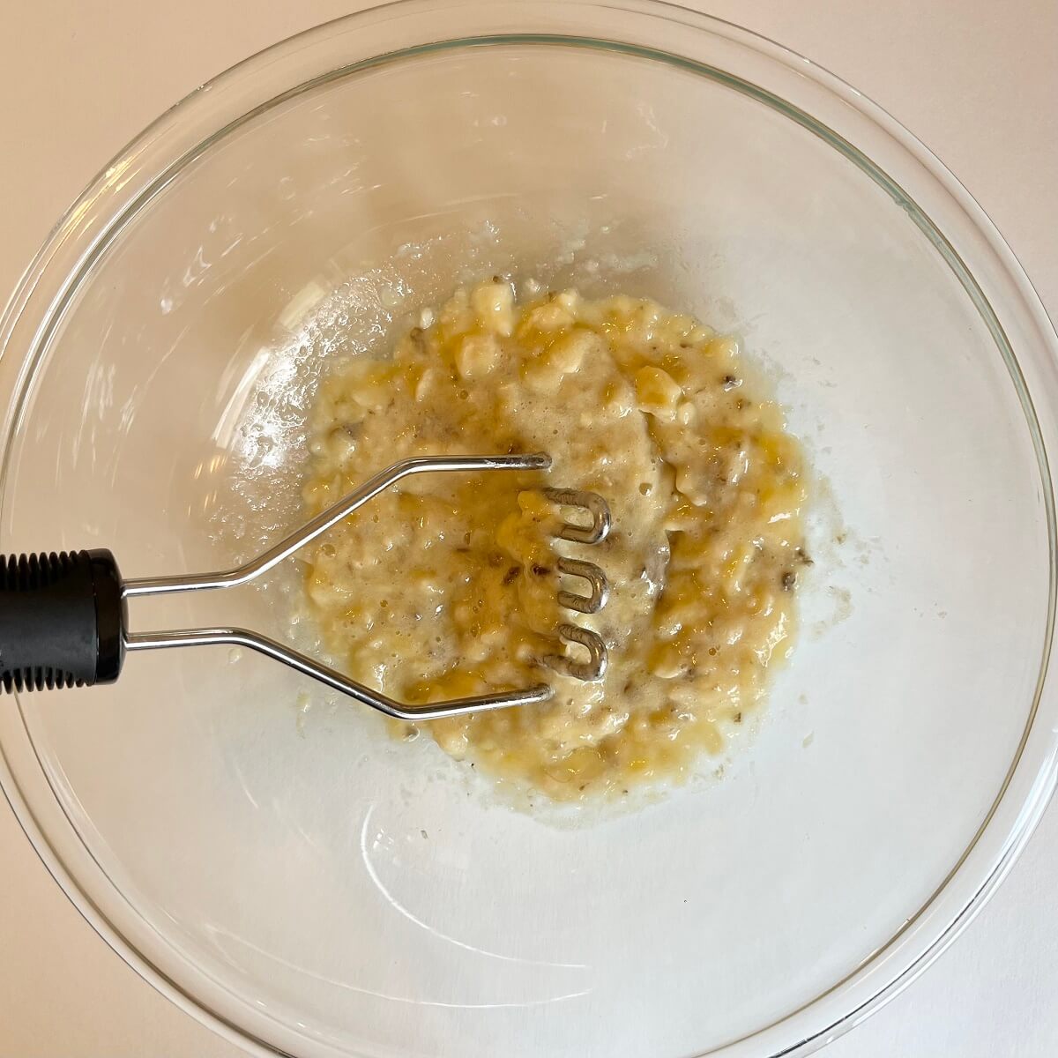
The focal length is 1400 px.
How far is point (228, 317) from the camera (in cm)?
44.2
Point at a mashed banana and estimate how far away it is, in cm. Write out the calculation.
Pixel: (503, 547)
Edge pixels: (390, 361), (745, 716)
Size in pixels = √((745 - 390)² + (716 - 361)²) = 502 px
Actual size ≈ 15.5 cm
Depth = focal length × actual size / size in pixels = 1400 × 15.5 / 502 = 43.2 cm
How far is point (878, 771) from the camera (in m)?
0.430
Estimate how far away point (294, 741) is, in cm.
44.4
